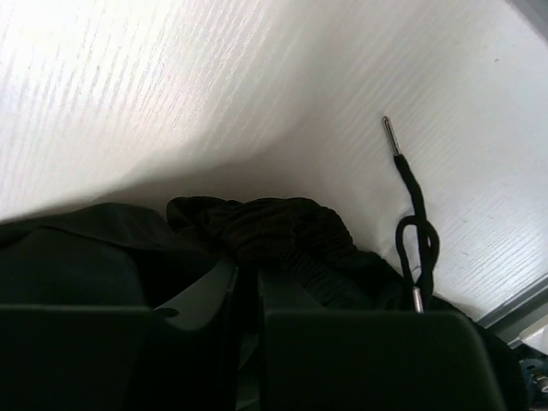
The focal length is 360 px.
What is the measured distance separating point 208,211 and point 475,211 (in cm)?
14.2

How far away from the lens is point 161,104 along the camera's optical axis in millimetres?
147

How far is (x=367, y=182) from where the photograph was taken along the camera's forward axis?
178 millimetres

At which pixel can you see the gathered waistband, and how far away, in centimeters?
(277, 228), 13.9 centimeters

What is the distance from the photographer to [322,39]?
0.454 feet

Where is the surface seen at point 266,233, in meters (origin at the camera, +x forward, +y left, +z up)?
(0.137, 0.003, -0.011)

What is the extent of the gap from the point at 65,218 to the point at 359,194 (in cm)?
14.2

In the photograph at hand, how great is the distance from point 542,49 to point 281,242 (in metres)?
0.133

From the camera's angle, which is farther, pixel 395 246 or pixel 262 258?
pixel 395 246

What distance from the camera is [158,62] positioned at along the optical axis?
0.137 metres

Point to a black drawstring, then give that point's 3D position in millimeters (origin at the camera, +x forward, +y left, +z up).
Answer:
(413,228), at (197, -76, -13)

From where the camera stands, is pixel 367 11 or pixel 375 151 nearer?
pixel 367 11

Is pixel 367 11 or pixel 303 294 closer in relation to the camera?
pixel 303 294

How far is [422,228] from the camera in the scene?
194 millimetres

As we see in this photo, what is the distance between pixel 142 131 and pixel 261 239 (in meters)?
0.070

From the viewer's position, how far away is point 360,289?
0.626ft

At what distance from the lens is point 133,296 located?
0.163 metres

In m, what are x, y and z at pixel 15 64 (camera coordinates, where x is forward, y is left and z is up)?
(0.133, 0.097, 0.053)

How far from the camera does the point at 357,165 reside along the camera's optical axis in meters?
0.172
